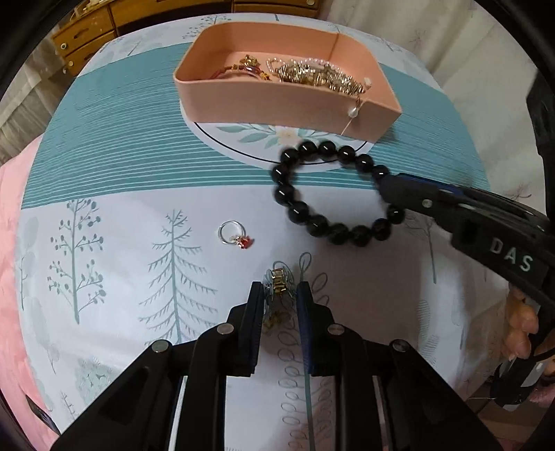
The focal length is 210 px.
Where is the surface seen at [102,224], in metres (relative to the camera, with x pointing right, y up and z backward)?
(-0.135, 0.009, -0.126)

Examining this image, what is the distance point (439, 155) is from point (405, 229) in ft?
0.427

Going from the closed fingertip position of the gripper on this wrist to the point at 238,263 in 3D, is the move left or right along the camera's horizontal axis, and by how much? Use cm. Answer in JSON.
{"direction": "left", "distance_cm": 2.4}

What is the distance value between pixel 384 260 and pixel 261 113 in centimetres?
14.9

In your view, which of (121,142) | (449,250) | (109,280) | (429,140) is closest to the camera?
(109,280)

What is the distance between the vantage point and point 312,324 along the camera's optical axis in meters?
0.079

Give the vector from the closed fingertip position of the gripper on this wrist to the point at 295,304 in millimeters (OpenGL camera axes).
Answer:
(13, -10, -4)

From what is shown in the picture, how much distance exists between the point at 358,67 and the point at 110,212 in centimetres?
27.7

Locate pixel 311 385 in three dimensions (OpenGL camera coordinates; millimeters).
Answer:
(26, -108, -124)

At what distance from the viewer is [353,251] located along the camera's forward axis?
0.147m

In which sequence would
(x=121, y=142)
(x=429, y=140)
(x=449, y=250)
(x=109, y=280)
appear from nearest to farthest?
(x=109, y=280)
(x=121, y=142)
(x=449, y=250)
(x=429, y=140)

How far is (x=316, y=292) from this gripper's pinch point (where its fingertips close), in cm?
2.9

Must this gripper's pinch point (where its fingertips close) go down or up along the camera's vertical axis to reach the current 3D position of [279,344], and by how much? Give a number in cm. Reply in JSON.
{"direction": "down", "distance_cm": 3.7}

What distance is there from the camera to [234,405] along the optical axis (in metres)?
0.114

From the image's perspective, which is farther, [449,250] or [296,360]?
[449,250]

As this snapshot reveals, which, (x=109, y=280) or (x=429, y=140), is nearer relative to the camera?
(x=109, y=280)

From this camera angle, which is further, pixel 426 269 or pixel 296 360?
pixel 426 269

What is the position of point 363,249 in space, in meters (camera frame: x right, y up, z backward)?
(0.065, -0.010, -0.149)

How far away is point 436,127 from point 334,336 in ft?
0.996

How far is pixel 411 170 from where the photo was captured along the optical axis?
17.4 cm

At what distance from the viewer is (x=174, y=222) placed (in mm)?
134

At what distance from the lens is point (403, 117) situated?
0.628 feet

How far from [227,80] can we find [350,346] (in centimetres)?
16.1

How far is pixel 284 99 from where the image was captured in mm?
130

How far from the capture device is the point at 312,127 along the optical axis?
160mm

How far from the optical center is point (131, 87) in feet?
0.503

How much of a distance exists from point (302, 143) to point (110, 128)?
0.610 ft
